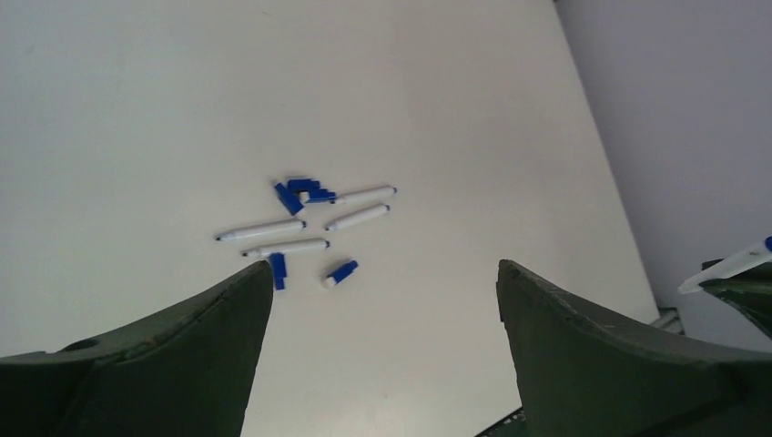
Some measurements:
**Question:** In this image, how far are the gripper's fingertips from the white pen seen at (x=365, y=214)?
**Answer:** 294mm.

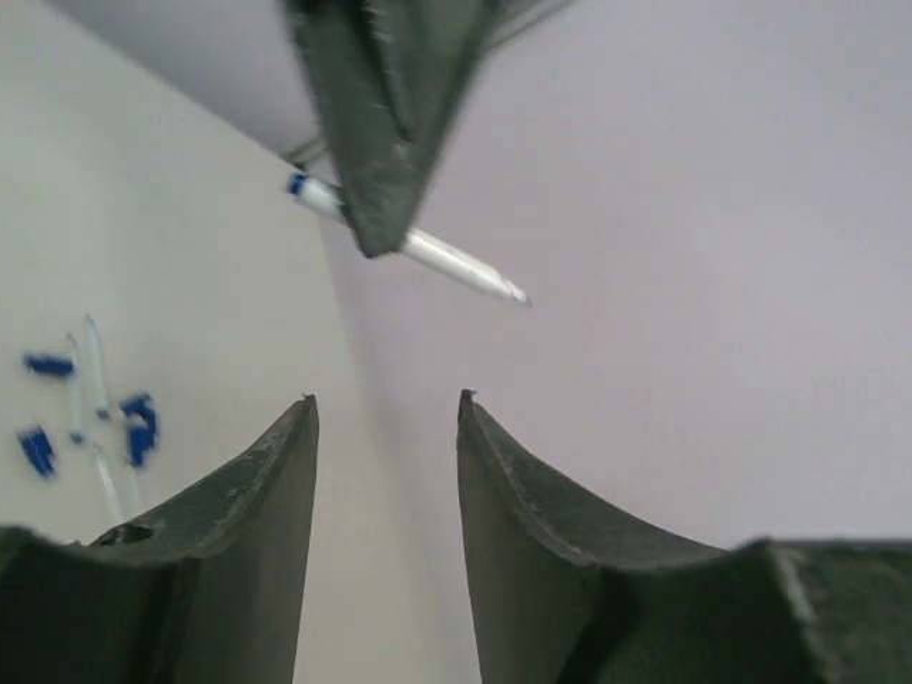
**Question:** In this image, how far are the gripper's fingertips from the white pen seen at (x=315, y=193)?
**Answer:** 76mm.

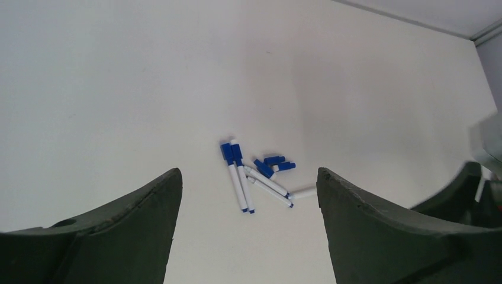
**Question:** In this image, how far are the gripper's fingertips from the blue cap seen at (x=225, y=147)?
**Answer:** 233mm.

